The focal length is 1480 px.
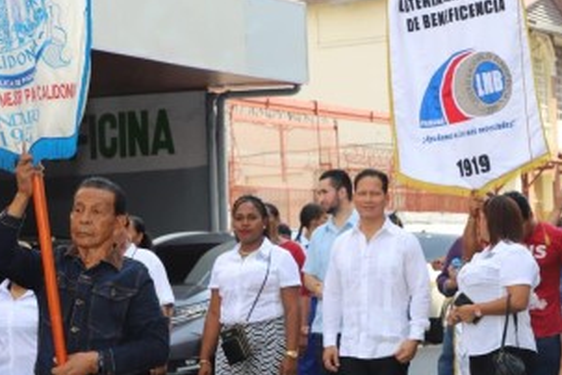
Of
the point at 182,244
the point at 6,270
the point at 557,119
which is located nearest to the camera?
the point at 6,270

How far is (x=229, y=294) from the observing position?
361 inches

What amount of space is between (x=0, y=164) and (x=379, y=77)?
99.8 feet

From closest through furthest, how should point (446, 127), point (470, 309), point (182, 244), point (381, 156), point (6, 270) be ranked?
point (6, 270) → point (470, 309) → point (446, 127) → point (182, 244) → point (381, 156)

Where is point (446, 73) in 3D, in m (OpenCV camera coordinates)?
(1.10, -0.76, 9.81)

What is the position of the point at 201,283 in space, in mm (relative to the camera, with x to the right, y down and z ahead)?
(-828, 993, 15435)

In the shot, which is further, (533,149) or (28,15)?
(533,149)

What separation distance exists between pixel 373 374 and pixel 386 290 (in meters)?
0.48

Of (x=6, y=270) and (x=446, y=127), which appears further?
(x=446, y=127)

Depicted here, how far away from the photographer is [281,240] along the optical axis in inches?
509

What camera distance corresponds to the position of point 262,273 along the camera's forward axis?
9.11 meters

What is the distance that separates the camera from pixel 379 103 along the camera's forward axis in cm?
3619

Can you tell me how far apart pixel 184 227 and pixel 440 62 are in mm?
11363

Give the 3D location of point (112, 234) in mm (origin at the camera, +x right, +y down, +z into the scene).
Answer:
(-644, 181, 5687)

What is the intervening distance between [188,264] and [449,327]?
5.38 metres

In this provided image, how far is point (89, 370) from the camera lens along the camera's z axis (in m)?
5.37

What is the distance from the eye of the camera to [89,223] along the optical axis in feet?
18.4

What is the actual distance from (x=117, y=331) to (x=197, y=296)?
31.5 feet

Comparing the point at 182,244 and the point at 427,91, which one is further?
the point at 182,244

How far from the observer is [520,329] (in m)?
8.23

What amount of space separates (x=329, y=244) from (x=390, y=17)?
5.55 ft

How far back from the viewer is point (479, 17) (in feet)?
32.1

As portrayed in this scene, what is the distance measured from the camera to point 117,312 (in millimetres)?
5568
